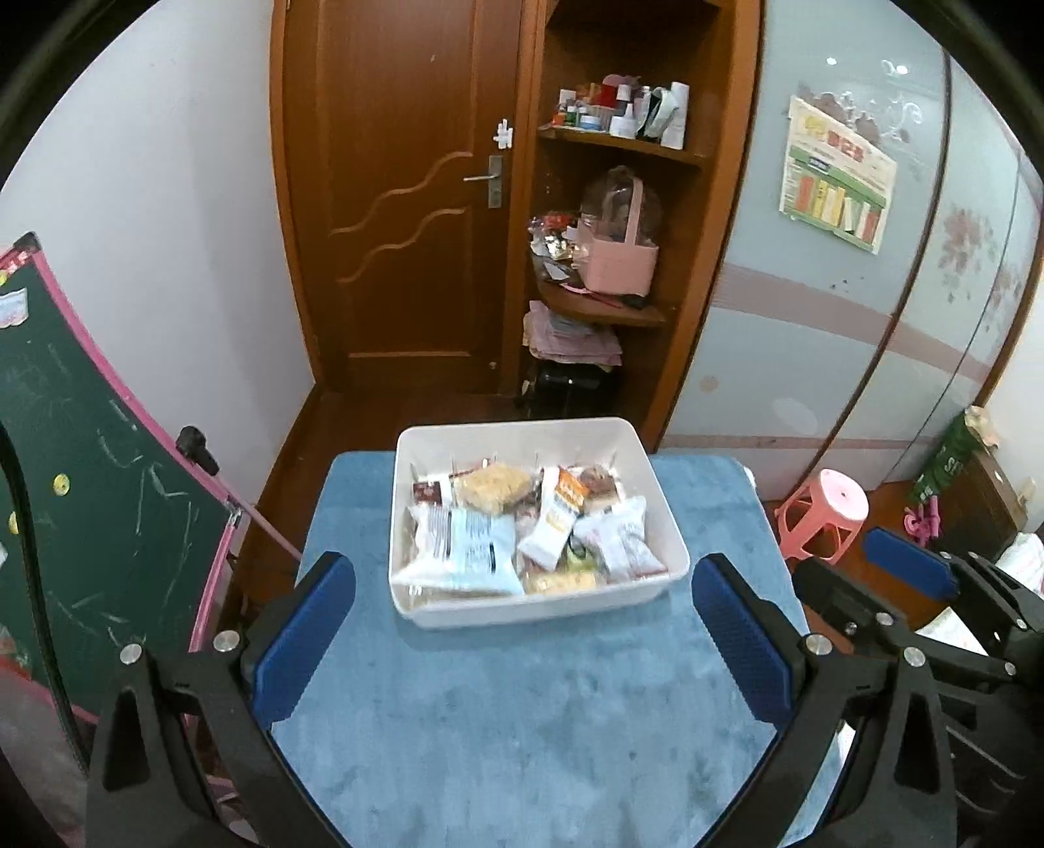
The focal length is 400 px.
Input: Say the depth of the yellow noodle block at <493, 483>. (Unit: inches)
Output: 18.8 in
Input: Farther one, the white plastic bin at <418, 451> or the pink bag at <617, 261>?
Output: the pink bag
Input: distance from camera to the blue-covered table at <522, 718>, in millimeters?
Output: 342 mm
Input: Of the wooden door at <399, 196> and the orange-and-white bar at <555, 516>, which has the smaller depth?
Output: the orange-and-white bar
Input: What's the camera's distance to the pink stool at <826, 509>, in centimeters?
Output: 103.9 cm
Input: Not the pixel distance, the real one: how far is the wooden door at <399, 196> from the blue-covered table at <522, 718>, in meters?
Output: 1.451 m
